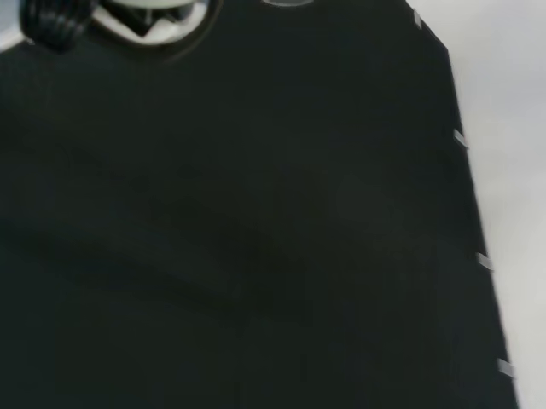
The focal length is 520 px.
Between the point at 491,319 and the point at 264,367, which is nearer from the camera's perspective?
the point at 264,367

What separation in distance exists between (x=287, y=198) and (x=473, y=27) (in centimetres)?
76.3

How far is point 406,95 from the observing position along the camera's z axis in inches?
34.04

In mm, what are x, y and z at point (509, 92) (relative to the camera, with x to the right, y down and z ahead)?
(426, -206, 957)

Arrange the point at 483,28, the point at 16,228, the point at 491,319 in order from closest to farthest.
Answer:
the point at 16,228
the point at 491,319
the point at 483,28

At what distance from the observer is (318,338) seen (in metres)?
0.490

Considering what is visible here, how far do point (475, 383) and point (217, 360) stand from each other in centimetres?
41.7

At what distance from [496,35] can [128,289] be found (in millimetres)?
940

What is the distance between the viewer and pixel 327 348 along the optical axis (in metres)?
0.494

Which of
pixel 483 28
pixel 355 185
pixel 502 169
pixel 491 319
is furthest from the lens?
pixel 483 28

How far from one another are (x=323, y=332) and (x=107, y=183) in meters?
0.246

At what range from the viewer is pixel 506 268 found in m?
0.833

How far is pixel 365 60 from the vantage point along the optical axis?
0.797 meters

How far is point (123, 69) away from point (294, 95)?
0.234 metres

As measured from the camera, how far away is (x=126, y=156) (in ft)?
1.331

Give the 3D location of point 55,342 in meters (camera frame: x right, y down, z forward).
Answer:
(-0.133, 0.083, 0.317)

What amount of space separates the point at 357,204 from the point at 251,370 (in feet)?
0.903

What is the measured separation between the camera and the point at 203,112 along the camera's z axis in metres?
0.488

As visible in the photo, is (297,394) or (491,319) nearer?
(297,394)

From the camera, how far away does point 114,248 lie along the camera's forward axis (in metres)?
0.370

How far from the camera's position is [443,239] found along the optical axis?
0.763m

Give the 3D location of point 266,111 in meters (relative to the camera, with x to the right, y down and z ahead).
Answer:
(-0.010, -0.102, 0.562)

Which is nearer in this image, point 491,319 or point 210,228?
point 210,228
